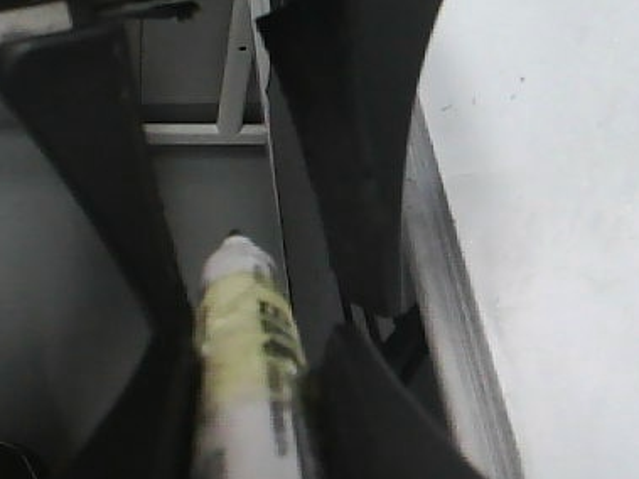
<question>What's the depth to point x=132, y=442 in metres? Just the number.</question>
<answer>0.083</answer>
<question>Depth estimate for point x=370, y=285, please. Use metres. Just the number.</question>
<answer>0.191</answer>
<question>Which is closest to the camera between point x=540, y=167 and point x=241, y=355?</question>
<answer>point x=241, y=355</answer>
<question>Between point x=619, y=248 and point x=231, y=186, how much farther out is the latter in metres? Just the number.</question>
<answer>1.146</answer>
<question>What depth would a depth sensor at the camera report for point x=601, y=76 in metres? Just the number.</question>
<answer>0.303</answer>
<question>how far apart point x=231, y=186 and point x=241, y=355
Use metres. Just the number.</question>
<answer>1.335</answer>
